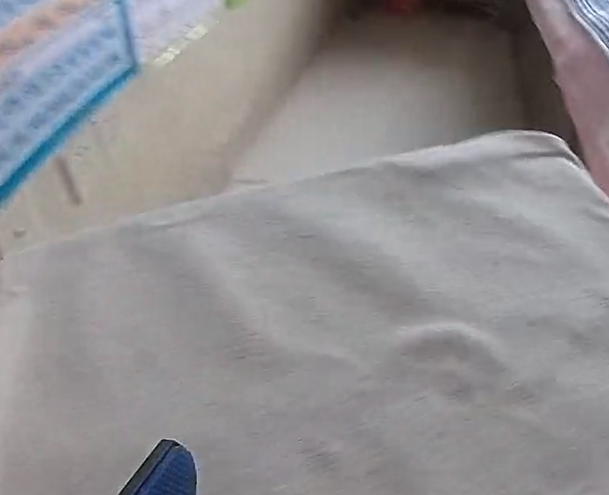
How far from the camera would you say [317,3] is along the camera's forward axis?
1.822 metres

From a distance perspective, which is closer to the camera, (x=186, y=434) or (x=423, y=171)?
(x=186, y=434)

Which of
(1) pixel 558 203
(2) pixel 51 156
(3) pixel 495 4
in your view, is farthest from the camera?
(3) pixel 495 4

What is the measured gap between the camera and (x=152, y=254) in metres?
0.420

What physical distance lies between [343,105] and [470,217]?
1.218 m

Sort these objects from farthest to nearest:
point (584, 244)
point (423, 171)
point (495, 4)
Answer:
point (495, 4) → point (423, 171) → point (584, 244)

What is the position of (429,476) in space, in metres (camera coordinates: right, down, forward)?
(0.062, 0.120, 0.261)

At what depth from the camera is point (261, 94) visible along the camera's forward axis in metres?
1.463

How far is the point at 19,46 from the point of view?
60.8cm

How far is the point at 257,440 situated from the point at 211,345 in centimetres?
7.8

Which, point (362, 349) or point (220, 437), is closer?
point (220, 437)

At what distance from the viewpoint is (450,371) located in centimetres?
31.1

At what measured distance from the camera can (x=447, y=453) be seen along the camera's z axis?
270 mm

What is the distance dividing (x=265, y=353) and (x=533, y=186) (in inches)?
10.84

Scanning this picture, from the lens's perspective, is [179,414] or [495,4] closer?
[179,414]

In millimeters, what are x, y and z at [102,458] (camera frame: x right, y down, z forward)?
(-123, 118, 288)

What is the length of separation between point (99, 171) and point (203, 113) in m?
0.389

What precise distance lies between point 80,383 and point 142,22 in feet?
2.422

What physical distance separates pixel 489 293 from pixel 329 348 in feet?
0.386

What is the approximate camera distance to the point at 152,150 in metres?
0.985

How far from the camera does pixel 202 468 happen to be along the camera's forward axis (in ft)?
0.917

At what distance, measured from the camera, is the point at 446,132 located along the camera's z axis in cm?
142.2

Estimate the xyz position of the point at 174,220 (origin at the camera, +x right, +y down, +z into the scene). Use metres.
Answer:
(-0.110, -0.024, 0.450)
